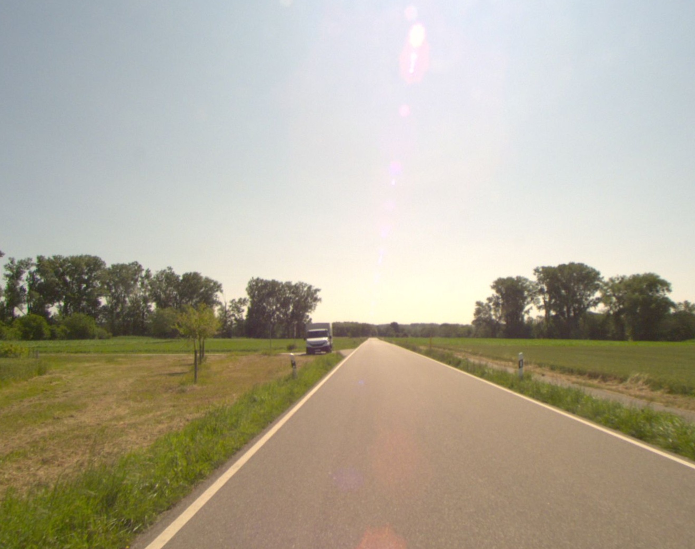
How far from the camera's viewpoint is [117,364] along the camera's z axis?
3595cm

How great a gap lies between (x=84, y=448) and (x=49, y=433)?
226cm

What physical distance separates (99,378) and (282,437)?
784 inches

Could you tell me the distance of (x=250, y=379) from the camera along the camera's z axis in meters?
22.6

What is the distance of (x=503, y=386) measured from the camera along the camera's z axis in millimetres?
14557

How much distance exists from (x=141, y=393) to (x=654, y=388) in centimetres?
1818

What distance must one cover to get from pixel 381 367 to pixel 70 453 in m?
14.9

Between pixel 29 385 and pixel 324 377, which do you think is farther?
pixel 29 385

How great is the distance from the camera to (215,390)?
62.9ft

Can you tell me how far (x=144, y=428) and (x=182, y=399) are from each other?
575 centimetres

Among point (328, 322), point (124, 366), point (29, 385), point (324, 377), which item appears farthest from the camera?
point (328, 322)

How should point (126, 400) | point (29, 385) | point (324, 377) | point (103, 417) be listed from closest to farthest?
point (103, 417) → point (126, 400) → point (324, 377) → point (29, 385)

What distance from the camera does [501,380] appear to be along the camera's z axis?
15337 mm

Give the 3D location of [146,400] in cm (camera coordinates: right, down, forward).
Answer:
(-676, 429, 1615)

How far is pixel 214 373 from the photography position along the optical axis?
2431 cm

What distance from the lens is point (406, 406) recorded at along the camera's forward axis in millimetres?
10407

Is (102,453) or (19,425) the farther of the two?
(19,425)

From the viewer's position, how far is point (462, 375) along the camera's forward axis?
18649 mm

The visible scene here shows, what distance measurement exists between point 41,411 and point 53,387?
717 centimetres

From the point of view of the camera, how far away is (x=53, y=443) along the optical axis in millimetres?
9407

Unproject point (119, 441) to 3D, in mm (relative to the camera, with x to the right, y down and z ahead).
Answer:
(-4490, 3333, 9359)

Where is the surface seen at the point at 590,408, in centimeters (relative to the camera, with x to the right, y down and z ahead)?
(494, 270, 919)

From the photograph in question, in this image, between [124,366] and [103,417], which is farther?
[124,366]
